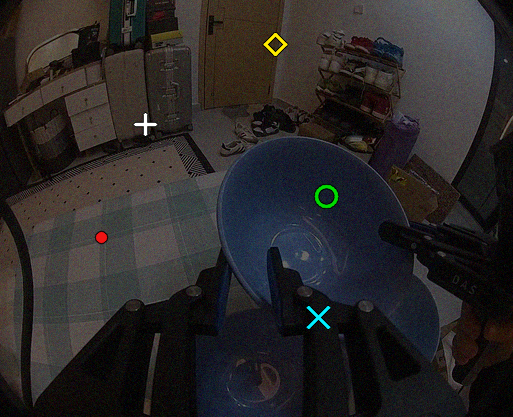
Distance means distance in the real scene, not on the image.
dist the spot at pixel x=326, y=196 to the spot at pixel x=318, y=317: 0.6 ft
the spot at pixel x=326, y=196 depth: 0.7 ft
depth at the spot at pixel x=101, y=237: 1.2 ft
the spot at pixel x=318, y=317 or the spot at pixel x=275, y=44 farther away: the spot at pixel x=275, y=44
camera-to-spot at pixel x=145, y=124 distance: 5.2 ft
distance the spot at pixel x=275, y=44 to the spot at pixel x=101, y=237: 9.9 ft
